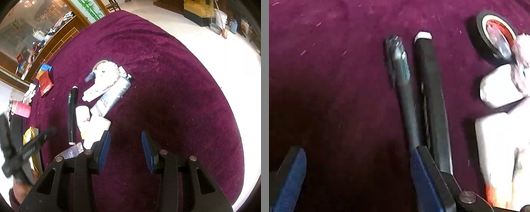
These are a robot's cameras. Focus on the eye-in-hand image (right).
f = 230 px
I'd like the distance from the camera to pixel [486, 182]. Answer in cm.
15.7 centimetres
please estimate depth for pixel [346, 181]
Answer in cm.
14.0 centimetres
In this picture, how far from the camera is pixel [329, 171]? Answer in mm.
138 millimetres
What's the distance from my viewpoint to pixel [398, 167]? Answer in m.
0.154 metres
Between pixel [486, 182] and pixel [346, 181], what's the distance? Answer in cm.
9.9 centimetres
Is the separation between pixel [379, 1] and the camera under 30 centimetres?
yes
